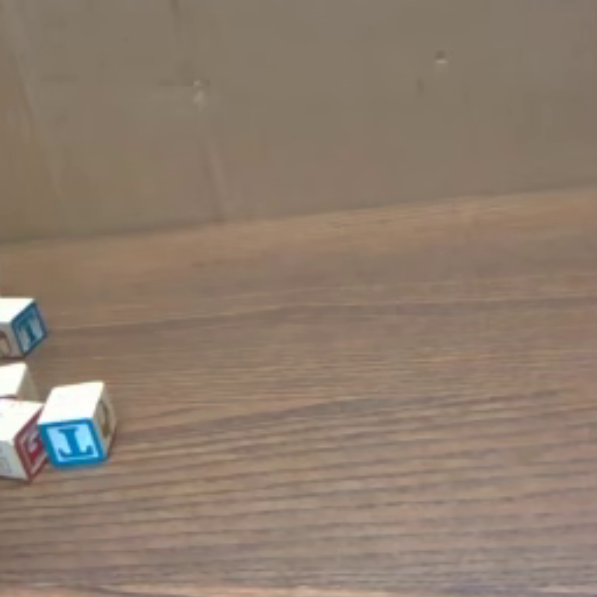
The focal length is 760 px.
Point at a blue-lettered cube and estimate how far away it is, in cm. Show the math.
Location: (75, 423)
Edges: (72, 386), (81, 465)
Size in pixels = sqrt((81 - 72)^2 + (465 - 386)^2) = 80 px
Real size ≈ 4.1 cm
Depth = focal length * real size / size in pixels = 760 * 4.1 / 80 = 38.9 cm
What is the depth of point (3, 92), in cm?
64.2
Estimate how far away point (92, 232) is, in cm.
69.0
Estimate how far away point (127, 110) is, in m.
0.629
